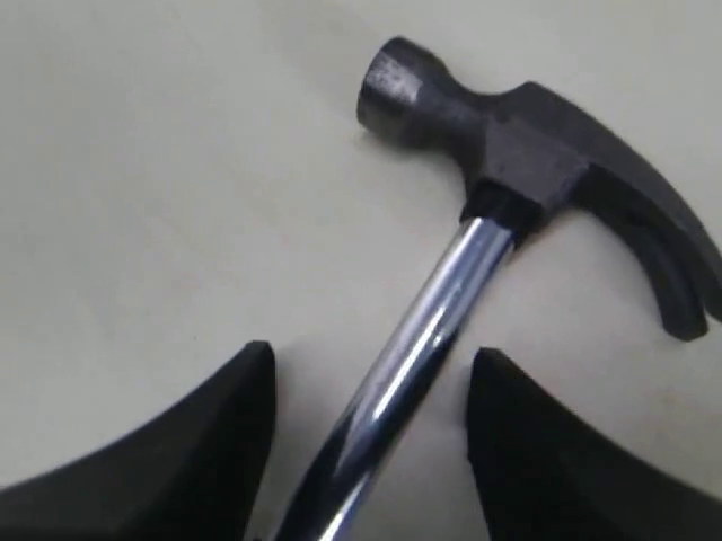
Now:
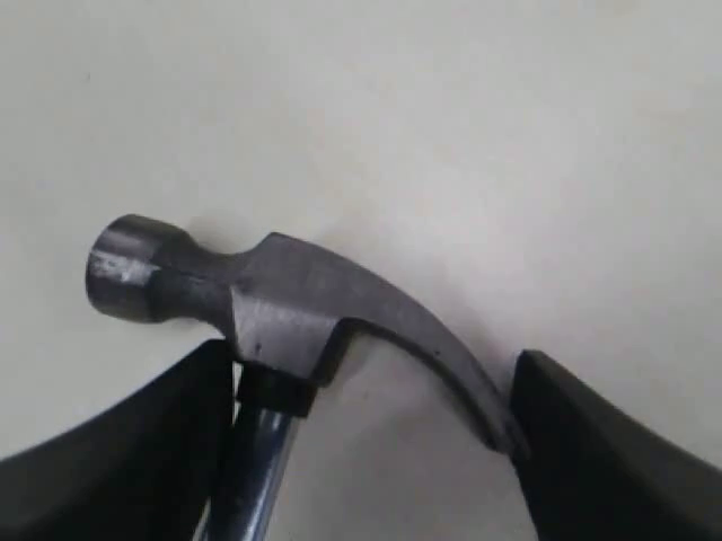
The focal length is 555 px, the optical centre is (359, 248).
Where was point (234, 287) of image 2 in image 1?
moved
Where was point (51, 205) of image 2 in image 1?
out of view
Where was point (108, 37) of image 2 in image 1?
out of view
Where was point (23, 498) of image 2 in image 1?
on the gripper
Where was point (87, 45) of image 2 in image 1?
out of view
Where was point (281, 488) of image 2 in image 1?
on the gripper
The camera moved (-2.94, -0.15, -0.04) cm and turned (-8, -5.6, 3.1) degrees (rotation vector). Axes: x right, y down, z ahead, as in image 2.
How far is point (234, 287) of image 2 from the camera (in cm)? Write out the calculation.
Match in image 1: it moved, so can't triangulate
Depth ≈ 10.6 cm
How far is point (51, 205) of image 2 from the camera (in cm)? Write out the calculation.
Match in image 1: out of view, so can't triangulate
Depth ≈ 15.3 cm
